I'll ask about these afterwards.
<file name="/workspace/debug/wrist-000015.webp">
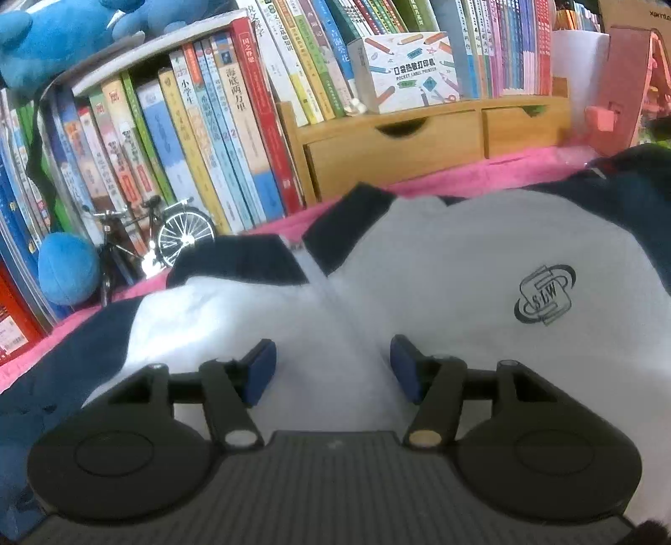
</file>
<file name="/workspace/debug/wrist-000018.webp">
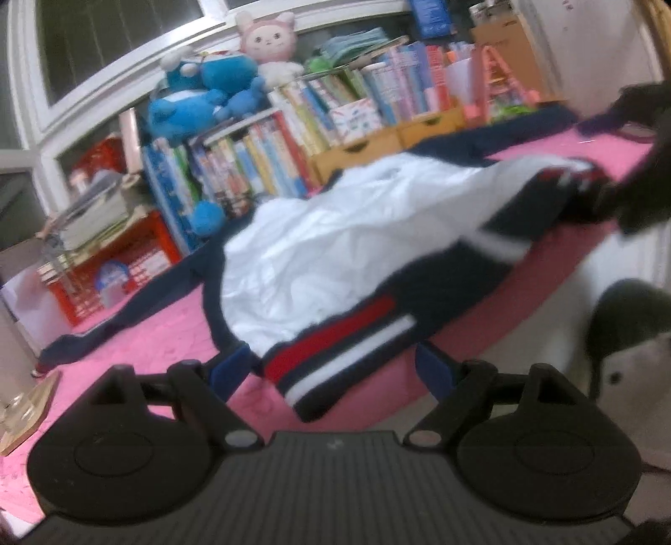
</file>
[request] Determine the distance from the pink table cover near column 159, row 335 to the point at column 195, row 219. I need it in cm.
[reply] Roughly 36.3 cm in a straight line.
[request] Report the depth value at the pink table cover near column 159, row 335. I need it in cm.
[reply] The pink table cover near column 159, row 335 sits about 30.7 cm away.
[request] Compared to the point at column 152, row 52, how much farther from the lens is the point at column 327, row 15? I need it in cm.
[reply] 13.2 cm more distance.
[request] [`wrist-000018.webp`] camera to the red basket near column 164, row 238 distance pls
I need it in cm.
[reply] About 61.1 cm from the camera.
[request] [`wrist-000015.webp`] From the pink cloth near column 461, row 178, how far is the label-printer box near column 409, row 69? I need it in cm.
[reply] Straight line: 13.6 cm.
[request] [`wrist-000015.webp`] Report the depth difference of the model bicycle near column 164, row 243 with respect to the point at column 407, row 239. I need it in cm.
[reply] 9.0 cm.
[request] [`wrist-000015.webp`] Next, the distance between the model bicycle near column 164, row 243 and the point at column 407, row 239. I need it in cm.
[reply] My estimate is 23.8 cm.
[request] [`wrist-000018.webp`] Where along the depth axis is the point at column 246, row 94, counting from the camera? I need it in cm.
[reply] Depth: 63.8 cm.
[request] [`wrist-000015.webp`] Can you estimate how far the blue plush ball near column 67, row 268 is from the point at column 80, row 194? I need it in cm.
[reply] Around 8.5 cm, point to point.
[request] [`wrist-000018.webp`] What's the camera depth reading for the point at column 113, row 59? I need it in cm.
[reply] It's 60.0 cm away.
